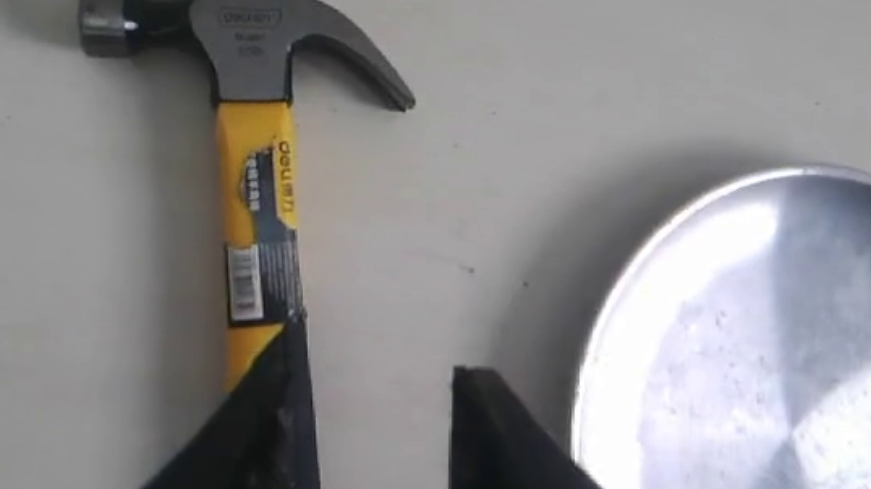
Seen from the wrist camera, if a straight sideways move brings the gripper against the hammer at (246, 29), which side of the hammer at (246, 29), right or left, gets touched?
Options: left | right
right

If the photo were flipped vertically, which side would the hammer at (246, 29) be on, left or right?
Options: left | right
left

